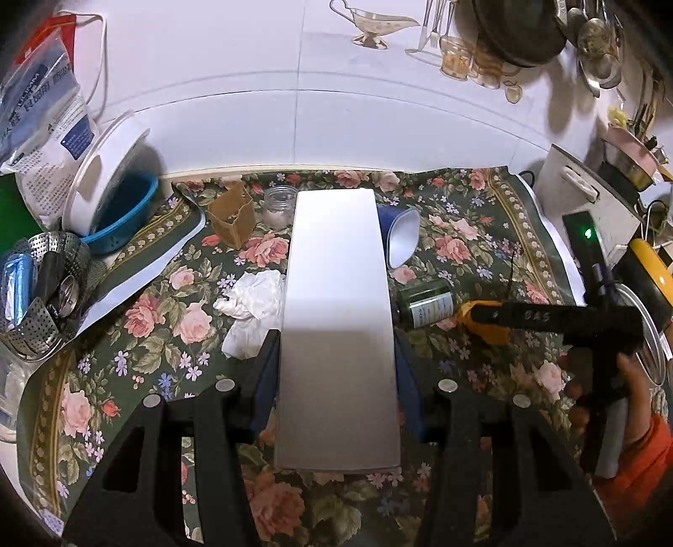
Q1. distance from the long white box at (337,320) to the crumpled white tissue at (253,307)?
[A] 26 mm [B] 218 mm [C] 53 mm [D] 107 mm
A1. D

Q2. How far should the jaws open to grab the long white box at (337,320)?
[A] 47 mm [B] 101 mm
A2. A

Q3. What's the range from the camera to the crumpled white tissue at (253,307)?
[A] 462 mm [B] 192 mm [C] 716 mm [D] 298 mm
A3. B

